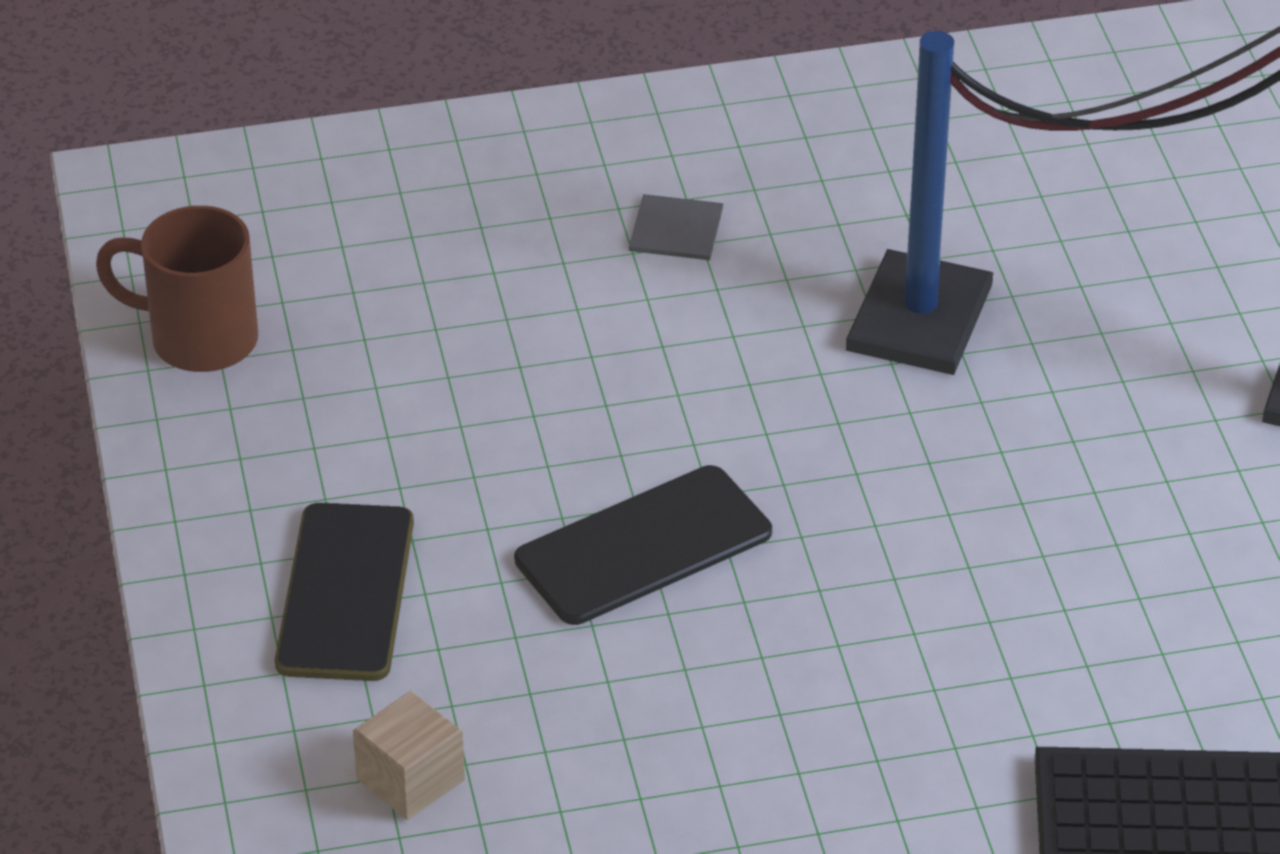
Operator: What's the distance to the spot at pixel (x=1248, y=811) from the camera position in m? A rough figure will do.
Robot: about 2.3 meters
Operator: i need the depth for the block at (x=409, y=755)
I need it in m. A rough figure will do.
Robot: about 2.3 meters
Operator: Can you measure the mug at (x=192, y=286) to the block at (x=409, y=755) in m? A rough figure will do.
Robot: about 0.4 meters
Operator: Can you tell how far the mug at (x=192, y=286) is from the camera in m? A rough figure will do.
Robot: about 2.5 meters
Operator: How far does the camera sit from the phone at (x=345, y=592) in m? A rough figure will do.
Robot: about 2.4 meters
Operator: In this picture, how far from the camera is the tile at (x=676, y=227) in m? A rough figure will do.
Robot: about 2.7 meters
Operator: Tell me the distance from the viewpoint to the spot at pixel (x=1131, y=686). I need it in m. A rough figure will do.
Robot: about 2.4 meters
